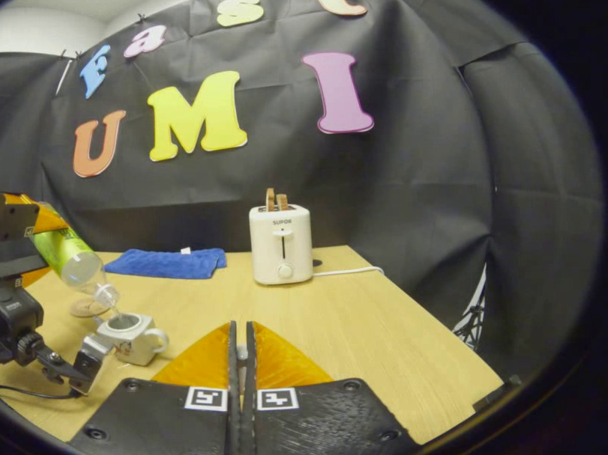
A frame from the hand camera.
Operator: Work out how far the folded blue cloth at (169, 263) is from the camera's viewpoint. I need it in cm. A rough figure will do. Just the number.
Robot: 58
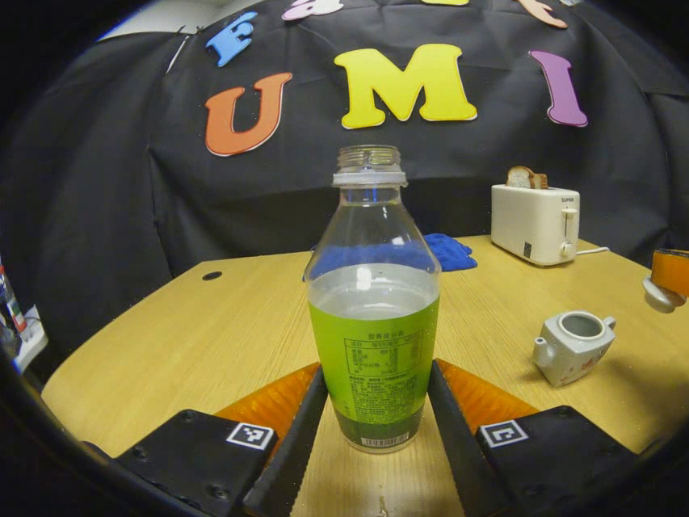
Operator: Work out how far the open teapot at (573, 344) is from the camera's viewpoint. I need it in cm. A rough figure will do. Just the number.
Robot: 12
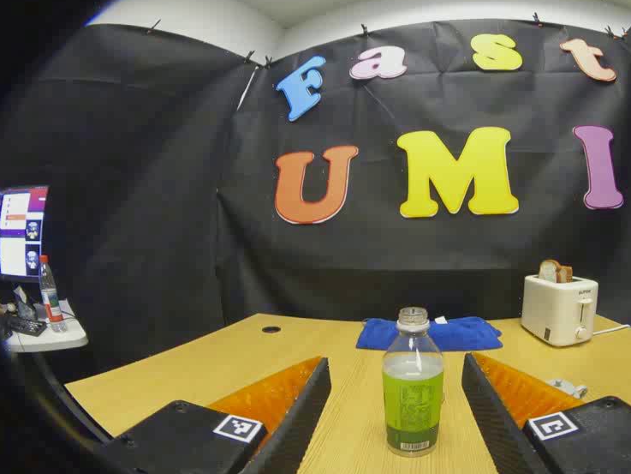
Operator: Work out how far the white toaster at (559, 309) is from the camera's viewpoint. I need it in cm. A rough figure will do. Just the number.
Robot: 33
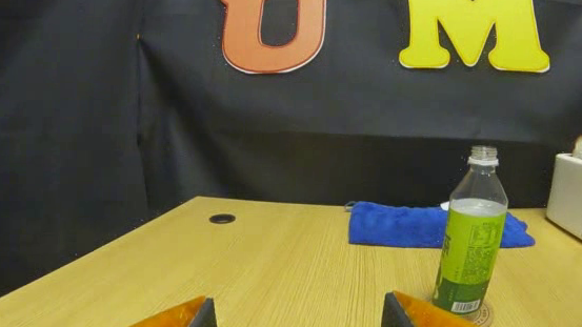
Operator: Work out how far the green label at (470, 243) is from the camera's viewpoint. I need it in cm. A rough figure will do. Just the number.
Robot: 25
